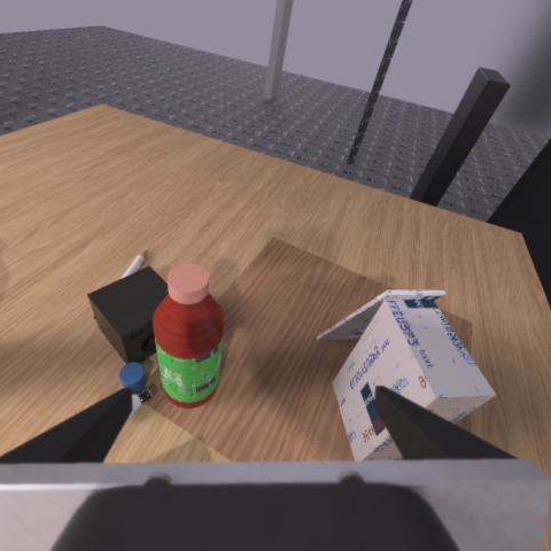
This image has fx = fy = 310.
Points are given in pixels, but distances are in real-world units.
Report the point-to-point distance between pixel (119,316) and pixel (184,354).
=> 10.8 cm
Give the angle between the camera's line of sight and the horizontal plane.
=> 43°
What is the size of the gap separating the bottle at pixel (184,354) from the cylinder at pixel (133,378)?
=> 1.6 cm
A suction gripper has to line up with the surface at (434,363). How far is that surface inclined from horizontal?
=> 0°
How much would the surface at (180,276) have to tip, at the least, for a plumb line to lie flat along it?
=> 90°
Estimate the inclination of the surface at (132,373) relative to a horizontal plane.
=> 0°
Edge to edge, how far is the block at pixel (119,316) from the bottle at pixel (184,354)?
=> 2.5 cm
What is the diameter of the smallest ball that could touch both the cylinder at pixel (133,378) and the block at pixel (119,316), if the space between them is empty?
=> 0.6 cm
